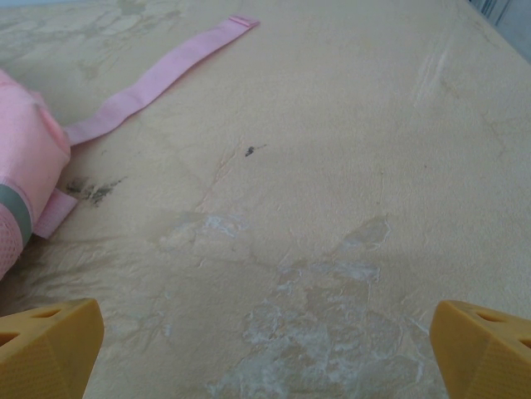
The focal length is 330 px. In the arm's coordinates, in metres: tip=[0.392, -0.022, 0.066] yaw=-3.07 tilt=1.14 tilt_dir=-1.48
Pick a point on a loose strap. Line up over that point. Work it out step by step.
Loose strap: at (158, 78)
Where the gripper would land: (270, 358)
Error right in the picture ≈ -0.087 m
Error up in the picture ≈ 0.197 m
Picture right, in the arm's axes = (cos(yaw), sin(yaw)) = (cos(-3.07), sin(-3.07)) = (-0.997, -0.072)
Picture up, in the arm's axes = (-sin(yaw), cos(yaw)) = (0.072, -0.997)
Move = error right × picture right + error up × picture up = -0.087 × (-0.997, -0.072) + 0.197 × (0.072, -0.997) = (0.101, -0.190) m
New position = tip + move = (0.392, -0.022) + (0.101, -0.190) = (0.493, -0.212) m
Distance to move = √(0.101² + (-0.190)²) = 0.215 m
Lined up before the move (within 0.02 m)? 0.215 ≥ 0.02, so no
